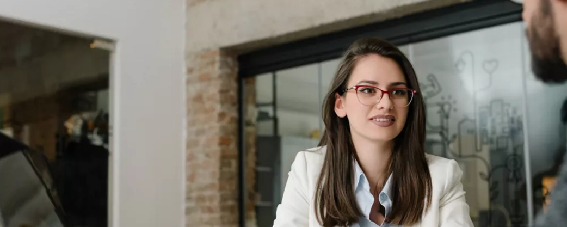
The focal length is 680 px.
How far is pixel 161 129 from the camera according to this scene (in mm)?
4760

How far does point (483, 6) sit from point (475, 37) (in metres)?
0.17

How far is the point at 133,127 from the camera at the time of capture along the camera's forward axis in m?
4.60

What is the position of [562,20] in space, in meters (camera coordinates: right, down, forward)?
(0.27, -0.09, 0.65)

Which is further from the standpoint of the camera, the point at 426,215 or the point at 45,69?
the point at 45,69

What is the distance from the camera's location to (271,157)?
183 inches

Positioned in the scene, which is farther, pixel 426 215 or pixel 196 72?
pixel 196 72

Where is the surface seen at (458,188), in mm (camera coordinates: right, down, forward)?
(505, 215, 1934)

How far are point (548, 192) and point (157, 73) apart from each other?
14.3 ft

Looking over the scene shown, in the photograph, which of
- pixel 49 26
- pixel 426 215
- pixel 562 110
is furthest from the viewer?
pixel 49 26

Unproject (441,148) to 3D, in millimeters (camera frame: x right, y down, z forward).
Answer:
(855, 192, 3647)

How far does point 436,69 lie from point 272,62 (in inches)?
51.3

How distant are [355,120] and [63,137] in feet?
9.20

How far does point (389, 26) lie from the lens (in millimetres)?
4008

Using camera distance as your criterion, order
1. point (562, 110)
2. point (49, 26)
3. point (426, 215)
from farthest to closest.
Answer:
point (49, 26), point (562, 110), point (426, 215)

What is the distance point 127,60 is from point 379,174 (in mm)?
2938

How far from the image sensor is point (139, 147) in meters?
4.63

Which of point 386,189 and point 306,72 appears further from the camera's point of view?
point 306,72

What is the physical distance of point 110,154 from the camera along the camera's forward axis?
4507 mm

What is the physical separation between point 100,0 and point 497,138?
266 centimetres

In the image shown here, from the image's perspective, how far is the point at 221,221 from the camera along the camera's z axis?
4.58 m

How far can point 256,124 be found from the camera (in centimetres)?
477

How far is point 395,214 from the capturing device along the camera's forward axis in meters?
1.88
